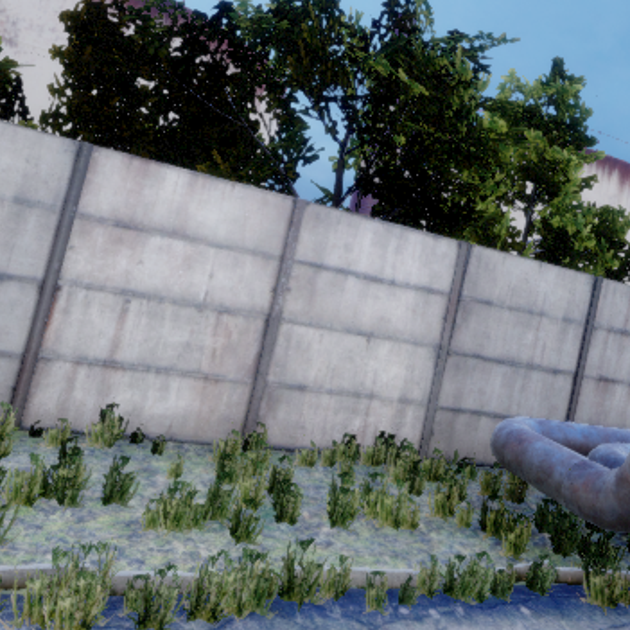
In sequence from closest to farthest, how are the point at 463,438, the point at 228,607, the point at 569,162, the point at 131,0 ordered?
the point at 228,607
the point at 463,438
the point at 569,162
the point at 131,0

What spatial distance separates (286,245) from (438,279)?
8.65 feet

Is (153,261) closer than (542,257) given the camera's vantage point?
Yes

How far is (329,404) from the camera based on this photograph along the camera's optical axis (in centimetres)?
924

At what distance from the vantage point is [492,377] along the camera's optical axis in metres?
9.87

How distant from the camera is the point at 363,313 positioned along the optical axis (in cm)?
920

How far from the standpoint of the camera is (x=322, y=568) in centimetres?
515

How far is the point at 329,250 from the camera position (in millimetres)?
8938

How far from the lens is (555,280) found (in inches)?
390

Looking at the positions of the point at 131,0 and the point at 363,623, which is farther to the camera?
the point at 131,0

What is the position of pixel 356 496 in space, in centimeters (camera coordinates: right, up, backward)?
(53, -204, -692)

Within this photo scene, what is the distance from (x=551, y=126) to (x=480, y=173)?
7.54m

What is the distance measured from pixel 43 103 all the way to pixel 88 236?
213 feet

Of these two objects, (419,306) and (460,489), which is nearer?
(460,489)

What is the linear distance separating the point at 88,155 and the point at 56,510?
433 cm

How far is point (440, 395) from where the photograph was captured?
9664mm

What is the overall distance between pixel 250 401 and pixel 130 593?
430 cm

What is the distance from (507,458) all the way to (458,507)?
932 millimetres

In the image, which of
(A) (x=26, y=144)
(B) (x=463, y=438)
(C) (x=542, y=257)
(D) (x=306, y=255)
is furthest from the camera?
(C) (x=542, y=257)

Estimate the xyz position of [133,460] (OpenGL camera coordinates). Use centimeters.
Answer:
(-212, -171, -781)

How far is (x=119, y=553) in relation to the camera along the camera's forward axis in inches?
219

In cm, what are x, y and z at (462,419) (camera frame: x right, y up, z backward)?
(256, -175, -984)

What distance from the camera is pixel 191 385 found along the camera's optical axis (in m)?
8.68
